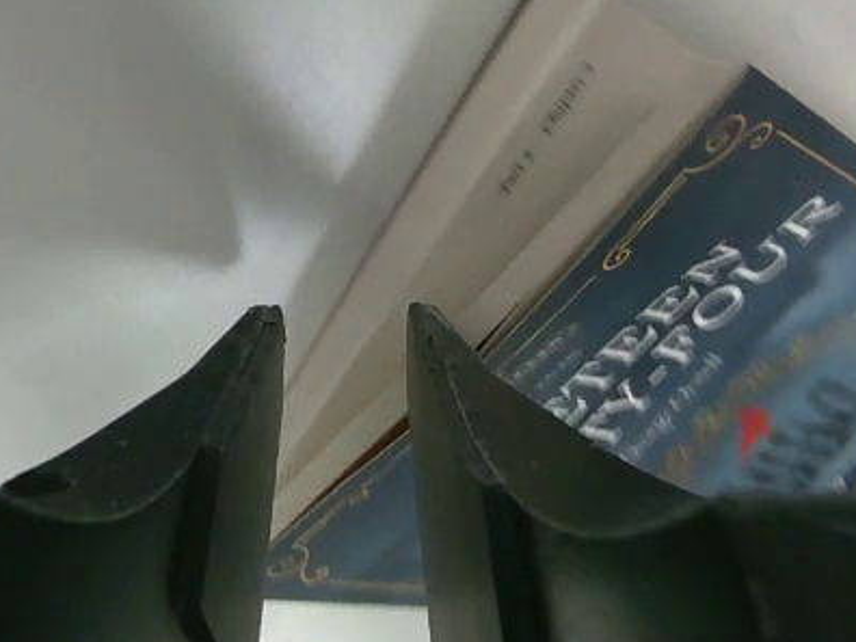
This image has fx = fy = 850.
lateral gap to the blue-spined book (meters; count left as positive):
-0.10
